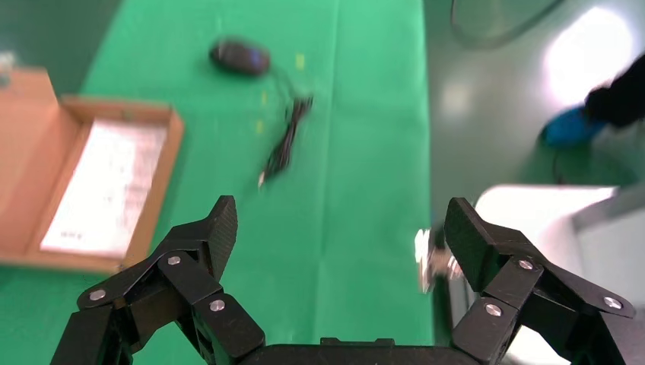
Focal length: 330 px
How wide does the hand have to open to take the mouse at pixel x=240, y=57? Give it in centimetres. 5.2 centimetres.
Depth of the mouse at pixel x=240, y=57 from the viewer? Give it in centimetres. 53.6 centimetres.
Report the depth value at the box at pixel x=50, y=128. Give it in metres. 0.470 metres.
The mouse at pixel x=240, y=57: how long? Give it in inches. 3.9 inches.
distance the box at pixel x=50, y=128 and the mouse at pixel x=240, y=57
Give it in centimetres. 29.4 centimetres.
